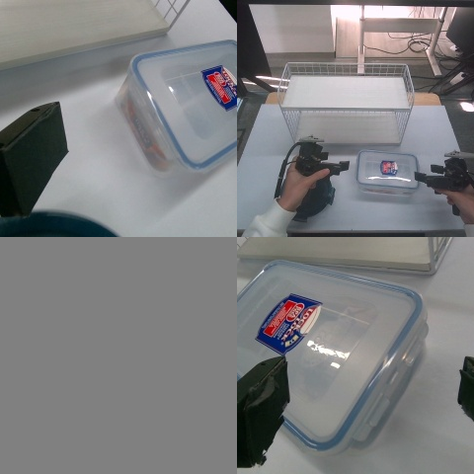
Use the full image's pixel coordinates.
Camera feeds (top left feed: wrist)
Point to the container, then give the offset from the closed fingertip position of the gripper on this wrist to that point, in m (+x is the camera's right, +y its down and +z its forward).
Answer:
(192,104), offset (0.047, -0.016, 0.090)

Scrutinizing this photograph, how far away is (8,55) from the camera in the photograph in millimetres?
224

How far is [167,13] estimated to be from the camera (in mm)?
355

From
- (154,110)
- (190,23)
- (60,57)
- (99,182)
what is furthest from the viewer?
(190,23)

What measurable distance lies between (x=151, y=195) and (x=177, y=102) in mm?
101

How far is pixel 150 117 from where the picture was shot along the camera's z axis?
0.632 ft

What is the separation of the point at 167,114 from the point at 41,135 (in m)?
0.126

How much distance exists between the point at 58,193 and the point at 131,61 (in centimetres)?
13.7

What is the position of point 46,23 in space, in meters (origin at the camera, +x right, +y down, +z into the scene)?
(-0.082, -0.109, 0.256)

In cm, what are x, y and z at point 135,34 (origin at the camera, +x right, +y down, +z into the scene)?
(2.5, -11.8, 30.0)

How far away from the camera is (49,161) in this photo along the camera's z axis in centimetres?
8.7

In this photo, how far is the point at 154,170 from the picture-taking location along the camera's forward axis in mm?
235

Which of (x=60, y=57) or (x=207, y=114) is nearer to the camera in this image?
(x=207, y=114)

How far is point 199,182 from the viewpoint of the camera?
0.248 m

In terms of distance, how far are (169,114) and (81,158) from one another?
9.6cm

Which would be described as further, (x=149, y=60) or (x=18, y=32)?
(x=18, y=32)

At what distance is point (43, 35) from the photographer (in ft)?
0.810

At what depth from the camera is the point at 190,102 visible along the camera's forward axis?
0.656ft
